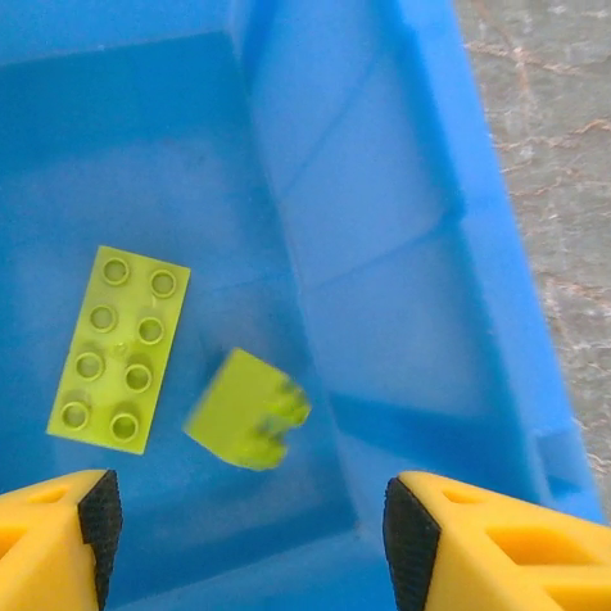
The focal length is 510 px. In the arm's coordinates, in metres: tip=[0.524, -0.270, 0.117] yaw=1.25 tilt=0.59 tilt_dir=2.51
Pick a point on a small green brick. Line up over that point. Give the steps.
Small green brick: pixel (247, 408)
Going straight down, the gripper lands at: (210, 438)
Error right in the image: about 0.013 m
Error up in the image: about 0.009 m
Image right, in the arm's axes = (cos(yaw), sin(yaw)) = (cos(1.25), sin(1.25)) = (0.315, 0.949)
Image up, in the arm's axes = (-sin(yaw), cos(yaw)) = (-0.949, 0.315)
Move = error right * image right + error up * image up = 0.013 * (0.315, 0.949) + 0.009 * (-0.949, 0.315) = (-0.004, 0.015) m
Goal = tip + move = (0.524, -0.270) + (-0.004, 0.015) = (0.520, -0.255) m
Length of the move = sqrt((-0.004)^2 + 0.015^2) = 0.016 m
Lined up before the move (within 0.02 m)? 0.016 < 0.02, so yes
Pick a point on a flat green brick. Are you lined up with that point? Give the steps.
Flat green brick: pixel (118, 347)
Going straight down, the gripper lands at: (210, 438)
Error right in the image: about -0.029 m
Error up in the image: about 0.030 m
Image right, in the arm's axes = (cos(yaw), sin(yaw)) = (cos(1.25), sin(1.25)) = (0.315, 0.949)
Image up, in the arm's axes = (-sin(yaw), cos(yaw)) = (-0.949, 0.315)
Move = error right * image right + error up * image up = -0.029 * (0.315, 0.949) + 0.030 * (-0.949, 0.315) = (-0.038, -0.018) m
Goal = tip + move = (0.524, -0.270) + (-0.038, -0.018) = (0.486, -0.288) m
Length of the move = sqrt((-0.038)^2 + (-0.018)^2) = 0.042 m
Lined up (within 0.02 m)? 0.042 >= 0.02, so no
